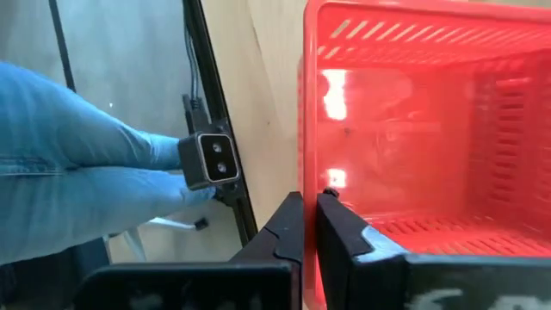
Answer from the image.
Does the gap between the lens and the surface at (535, 137) exceed 0.3 m? -> no
The surface at (11, 18) or the surface at (31, 281), farther from camera? -> the surface at (11, 18)
What depth does the camera see the surface at (378, 71) at? No need to be exact. -> 0.2 m
What's the distance to the surface at (3, 36) from the camera position? No need to be exact. -> 1.9 m
Tell me how far into the scene the surface at (63, 69) sits, measured from the camera. No need to be exact. -> 1.7 m
